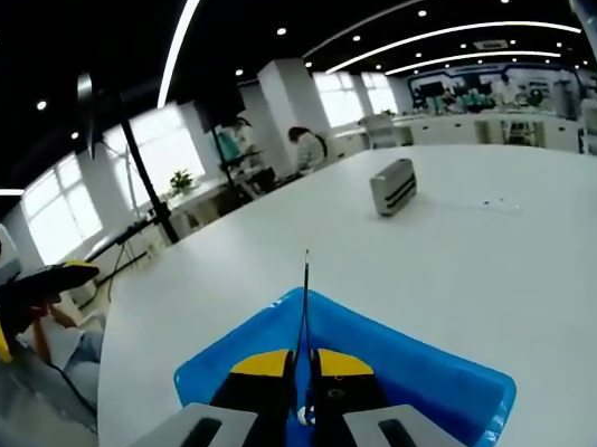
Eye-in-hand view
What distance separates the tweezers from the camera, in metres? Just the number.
0.17
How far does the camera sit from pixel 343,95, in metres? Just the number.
5.25
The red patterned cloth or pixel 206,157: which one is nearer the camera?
Not visible.
